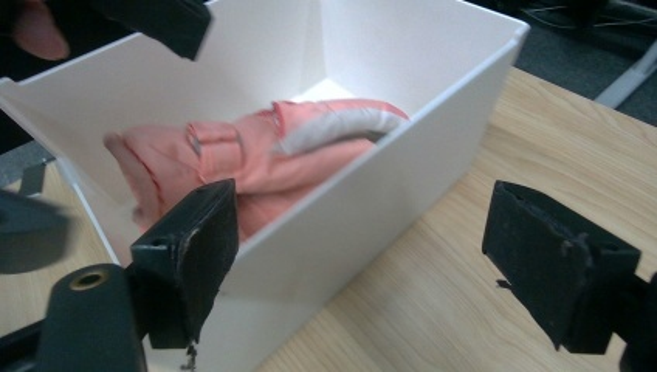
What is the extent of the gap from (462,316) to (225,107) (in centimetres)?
28.6

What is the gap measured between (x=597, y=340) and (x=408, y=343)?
20.1 centimetres

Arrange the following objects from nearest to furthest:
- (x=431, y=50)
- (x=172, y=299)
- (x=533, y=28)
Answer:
(x=172, y=299) → (x=431, y=50) → (x=533, y=28)

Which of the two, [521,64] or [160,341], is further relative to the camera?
[521,64]

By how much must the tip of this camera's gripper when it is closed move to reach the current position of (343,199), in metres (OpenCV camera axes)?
(-0.001, 0.000, 0.059)

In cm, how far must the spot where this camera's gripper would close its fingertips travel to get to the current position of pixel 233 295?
8.1

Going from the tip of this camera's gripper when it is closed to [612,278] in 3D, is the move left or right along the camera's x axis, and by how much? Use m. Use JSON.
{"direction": "right", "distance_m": 0.042}

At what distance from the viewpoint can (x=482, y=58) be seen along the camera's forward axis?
24.9 cm

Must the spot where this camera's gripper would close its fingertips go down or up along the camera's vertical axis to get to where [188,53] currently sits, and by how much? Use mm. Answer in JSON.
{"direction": "up", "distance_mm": 63}

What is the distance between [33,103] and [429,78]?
0.305 metres

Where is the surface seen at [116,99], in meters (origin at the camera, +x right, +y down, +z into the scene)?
(-0.169, -0.069, 0.268)

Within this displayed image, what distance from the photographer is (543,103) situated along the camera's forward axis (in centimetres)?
38.4

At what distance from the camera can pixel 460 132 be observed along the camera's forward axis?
0.240m

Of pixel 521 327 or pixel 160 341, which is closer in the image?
pixel 160 341

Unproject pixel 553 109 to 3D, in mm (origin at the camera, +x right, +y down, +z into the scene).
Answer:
(255, -86, 377)

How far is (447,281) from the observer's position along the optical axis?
269mm

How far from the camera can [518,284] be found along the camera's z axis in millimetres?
77

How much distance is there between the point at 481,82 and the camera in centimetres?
20.8

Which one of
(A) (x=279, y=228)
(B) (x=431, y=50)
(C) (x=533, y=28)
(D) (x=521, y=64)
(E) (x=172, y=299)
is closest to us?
(E) (x=172, y=299)

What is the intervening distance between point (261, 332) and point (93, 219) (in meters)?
0.130

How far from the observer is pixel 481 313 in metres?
0.253

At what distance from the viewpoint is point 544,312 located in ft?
0.225

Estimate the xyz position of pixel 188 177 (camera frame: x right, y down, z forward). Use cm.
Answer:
(-7.1, -0.4, 17.1)

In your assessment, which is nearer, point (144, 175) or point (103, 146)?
point (144, 175)

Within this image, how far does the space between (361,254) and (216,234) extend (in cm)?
18.5

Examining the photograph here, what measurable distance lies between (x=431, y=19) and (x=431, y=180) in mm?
127

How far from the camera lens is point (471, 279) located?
269 millimetres
